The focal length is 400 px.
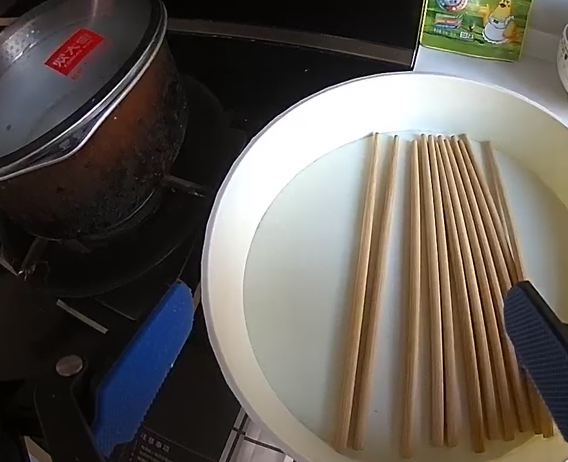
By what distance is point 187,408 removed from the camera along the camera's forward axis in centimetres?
25.0

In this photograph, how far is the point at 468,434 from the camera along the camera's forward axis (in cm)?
20.3

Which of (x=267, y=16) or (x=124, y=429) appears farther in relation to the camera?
(x=267, y=16)

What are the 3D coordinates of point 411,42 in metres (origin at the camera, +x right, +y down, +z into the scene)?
(0.135, -0.203, 0.378)

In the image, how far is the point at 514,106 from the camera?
0.838ft

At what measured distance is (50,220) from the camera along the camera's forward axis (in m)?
0.222

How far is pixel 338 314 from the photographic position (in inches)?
9.88

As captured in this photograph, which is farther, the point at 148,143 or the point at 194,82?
the point at 194,82

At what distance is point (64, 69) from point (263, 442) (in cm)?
25.2

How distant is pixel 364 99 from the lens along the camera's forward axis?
0.928 feet

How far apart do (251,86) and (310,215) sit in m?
0.185

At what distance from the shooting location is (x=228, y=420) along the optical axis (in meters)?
0.243

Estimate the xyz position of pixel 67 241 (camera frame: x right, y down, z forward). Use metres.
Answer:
(-0.168, 0.013, 0.274)

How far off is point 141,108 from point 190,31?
0.309m

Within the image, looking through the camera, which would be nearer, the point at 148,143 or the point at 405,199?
the point at 148,143

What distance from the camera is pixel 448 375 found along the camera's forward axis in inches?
8.75

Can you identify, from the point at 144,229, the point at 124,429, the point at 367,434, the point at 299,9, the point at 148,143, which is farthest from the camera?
the point at 299,9

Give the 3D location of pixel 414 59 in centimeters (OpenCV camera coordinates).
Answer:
(14.1, -18.9, 39.0)

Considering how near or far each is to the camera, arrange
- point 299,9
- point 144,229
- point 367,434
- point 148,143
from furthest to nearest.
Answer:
point 299,9
point 144,229
point 148,143
point 367,434

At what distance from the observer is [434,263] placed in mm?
254

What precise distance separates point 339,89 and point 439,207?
11.3 cm

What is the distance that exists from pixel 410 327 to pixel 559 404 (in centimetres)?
17.5

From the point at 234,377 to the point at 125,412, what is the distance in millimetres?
114
